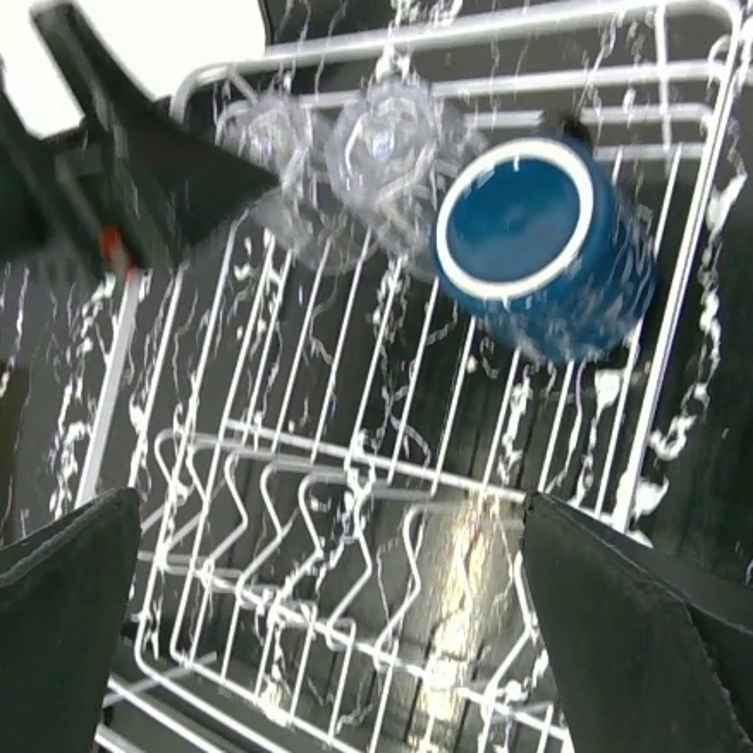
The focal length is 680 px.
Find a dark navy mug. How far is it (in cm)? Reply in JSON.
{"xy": [542, 250], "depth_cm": 28.0}
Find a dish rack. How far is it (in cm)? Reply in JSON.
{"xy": [329, 557], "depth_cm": 44.6}
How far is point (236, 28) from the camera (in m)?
0.494
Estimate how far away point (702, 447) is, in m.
0.338
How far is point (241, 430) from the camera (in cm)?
49.8
